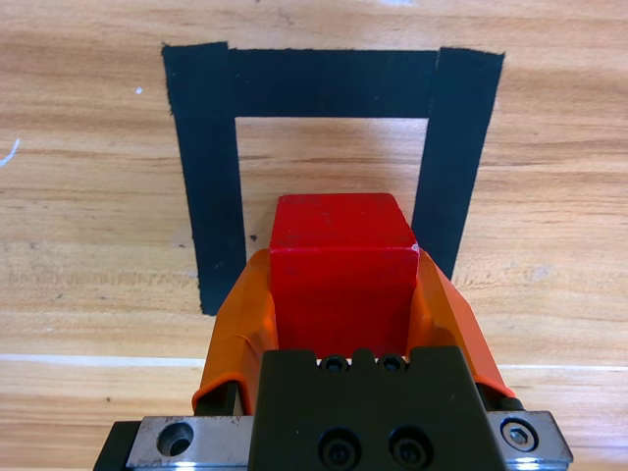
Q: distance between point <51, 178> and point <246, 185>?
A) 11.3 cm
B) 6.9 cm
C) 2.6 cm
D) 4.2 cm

B)

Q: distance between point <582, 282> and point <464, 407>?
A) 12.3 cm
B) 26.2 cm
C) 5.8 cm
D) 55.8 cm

A)

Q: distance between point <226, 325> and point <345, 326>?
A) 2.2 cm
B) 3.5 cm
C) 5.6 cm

B)

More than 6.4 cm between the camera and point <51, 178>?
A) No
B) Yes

B)

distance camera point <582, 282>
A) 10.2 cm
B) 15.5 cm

B)

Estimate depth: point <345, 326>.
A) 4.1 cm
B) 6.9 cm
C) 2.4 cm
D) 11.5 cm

D)

